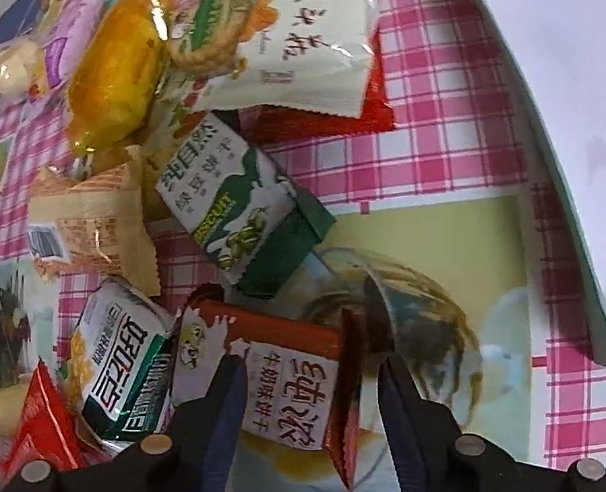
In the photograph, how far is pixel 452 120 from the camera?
0.147 meters

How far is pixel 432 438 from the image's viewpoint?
0.075m

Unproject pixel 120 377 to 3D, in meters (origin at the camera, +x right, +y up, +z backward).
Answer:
(-0.074, -0.053, -0.150)

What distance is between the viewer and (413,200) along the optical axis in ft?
0.484

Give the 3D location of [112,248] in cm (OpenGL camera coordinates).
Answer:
(-8.2, -0.1, -16.6)

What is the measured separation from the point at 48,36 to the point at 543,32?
0.335 meters

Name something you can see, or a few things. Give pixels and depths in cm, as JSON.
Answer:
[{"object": "brown-and-white biscuit packet", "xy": [281, 376], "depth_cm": 12.5}, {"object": "green biscuit packet", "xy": [247, 214], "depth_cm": 14.3}, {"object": "tan packet", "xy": [92, 221], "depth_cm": 16.4}, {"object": "white-green packet", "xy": [126, 376], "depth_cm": 14.9}, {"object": "yellow cake", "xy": [119, 73], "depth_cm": 18.8}]

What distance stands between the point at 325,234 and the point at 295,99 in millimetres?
52

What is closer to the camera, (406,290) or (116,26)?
(406,290)

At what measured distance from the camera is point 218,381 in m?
0.103

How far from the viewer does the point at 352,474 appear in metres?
0.127

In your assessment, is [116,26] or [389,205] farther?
[116,26]

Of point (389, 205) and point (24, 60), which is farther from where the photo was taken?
point (24, 60)

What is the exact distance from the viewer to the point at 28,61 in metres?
0.279

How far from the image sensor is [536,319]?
12.1 centimetres

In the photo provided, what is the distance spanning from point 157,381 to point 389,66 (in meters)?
0.161

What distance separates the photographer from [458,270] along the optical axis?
0.444 feet

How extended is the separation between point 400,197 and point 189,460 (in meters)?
0.114
